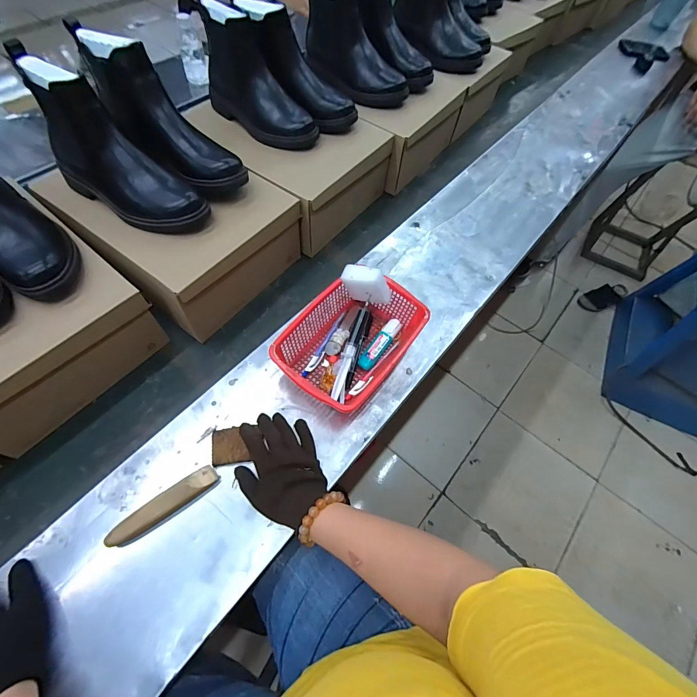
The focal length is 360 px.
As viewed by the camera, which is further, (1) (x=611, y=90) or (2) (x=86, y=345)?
(1) (x=611, y=90)

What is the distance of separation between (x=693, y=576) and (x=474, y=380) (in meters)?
0.90

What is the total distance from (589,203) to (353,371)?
1.49m

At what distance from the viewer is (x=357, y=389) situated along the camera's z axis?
1.791 ft

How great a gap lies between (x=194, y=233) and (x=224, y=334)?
16.4cm

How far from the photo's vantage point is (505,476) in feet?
4.14

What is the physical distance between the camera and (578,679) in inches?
6.42

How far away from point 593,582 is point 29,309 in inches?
60.90

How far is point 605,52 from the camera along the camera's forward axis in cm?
118.7

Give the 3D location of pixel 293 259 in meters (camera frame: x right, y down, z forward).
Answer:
(-0.103, -0.168, 0.680)

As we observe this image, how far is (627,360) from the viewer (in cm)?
139.0

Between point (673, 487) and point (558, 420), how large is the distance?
453 millimetres

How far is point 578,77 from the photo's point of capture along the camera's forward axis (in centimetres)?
110.1

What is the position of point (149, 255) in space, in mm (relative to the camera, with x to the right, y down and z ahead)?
(-284, -132, 516)

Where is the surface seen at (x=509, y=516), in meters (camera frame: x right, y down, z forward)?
(0.541, 0.565, 1.203)

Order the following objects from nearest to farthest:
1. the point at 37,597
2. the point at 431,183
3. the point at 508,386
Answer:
the point at 37,597 < the point at 431,183 < the point at 508,386

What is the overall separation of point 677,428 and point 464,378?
0.81m

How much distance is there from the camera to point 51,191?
0.57m

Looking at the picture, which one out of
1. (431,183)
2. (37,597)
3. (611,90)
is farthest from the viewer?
(611,90)

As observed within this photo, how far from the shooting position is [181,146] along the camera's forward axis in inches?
21.05

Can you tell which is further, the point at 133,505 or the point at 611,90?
the point at 611,90

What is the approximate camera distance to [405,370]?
57.7cm
